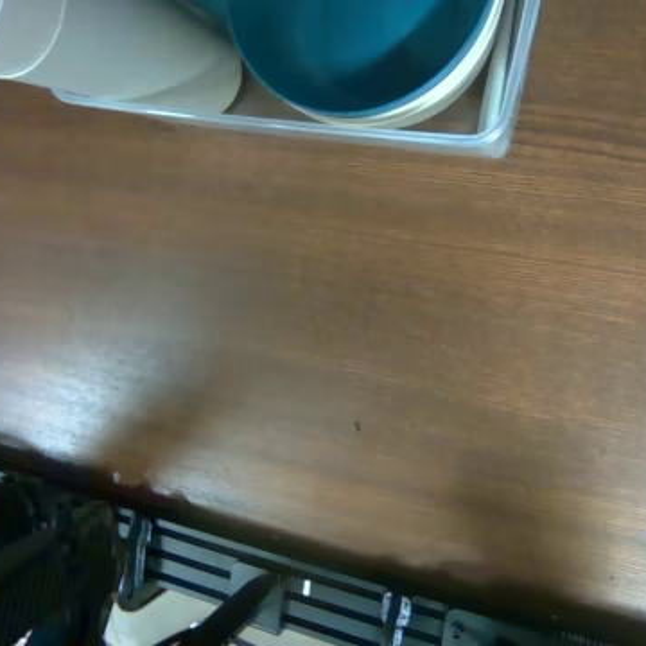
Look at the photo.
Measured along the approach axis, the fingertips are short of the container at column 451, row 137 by 25.3 cm.
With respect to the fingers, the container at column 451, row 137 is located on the right.
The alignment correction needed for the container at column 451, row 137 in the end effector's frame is 2.5 cm right and 3.1 cm up.
